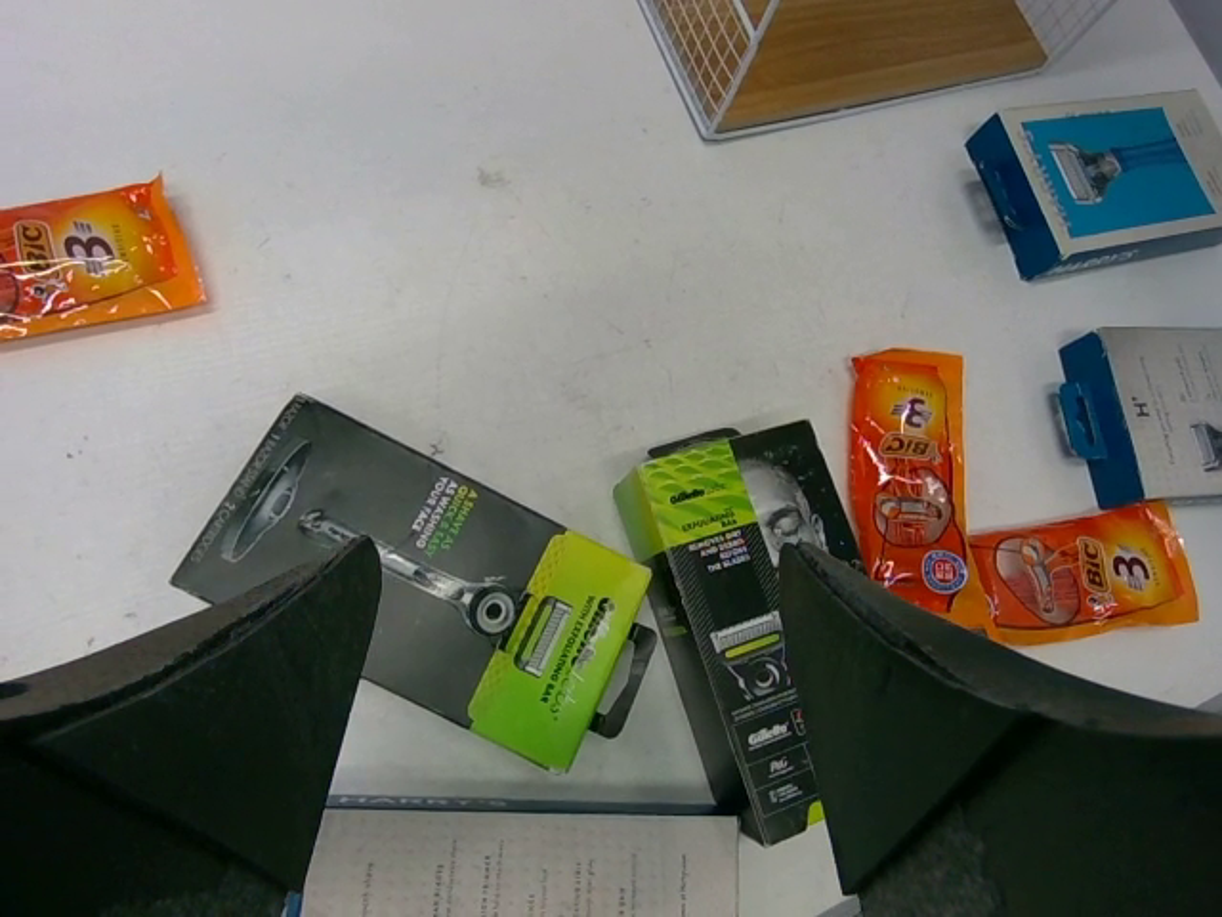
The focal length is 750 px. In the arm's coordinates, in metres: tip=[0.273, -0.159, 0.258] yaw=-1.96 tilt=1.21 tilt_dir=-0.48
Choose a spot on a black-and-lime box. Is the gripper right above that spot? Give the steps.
Black-and-lime box: at (506, 612)
Going straight down, the gripper lands at: (503, 636)
Error right in the image ~ 0.001 m
Error up in the image ~ 0.010 m
Image right, in the arm's axes = (cos(yaw), sin(yaw)) = (cos(-1.96), sin(-1.96)) = (-0.379, -0.925)
Image up, in the arm's axes = (-sin(yaw), cos(yaw)) = (0.925, -0.379)
Move = error right * image right + error up * image up = 0.001 * (-0.379, -0.925) + 0.010 * (0.925, -0.379) = (0.009, -0.005) m
Target = tip + move = (0.273, -0.159) + (0.009, -0.005) = (0.282, -0.164) m
Distance to move = sqrt(0.009**2 + (-0.005)**2) = 0.010 m
Lined up (within 0.02 m)? 0.010 < 0.02, so yes
